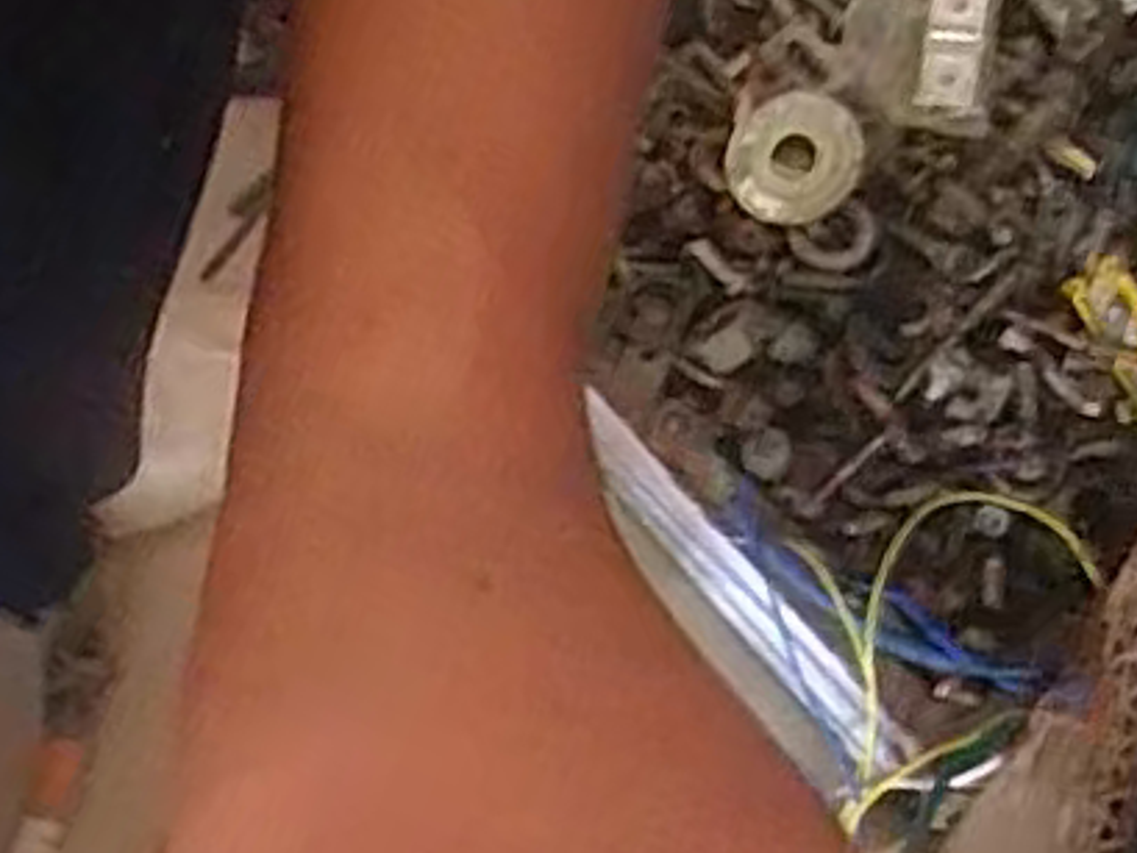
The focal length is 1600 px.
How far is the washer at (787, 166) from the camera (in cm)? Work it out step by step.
Opposite edges: (723, 155), (868, 155)
Real size ≈ 5.1 cm
Apparent size = 868 - 723 = 145 px
Distance from the camera = focal length * real size / apparent size = 1600 * 5.1 / 145 = 56.3 cm
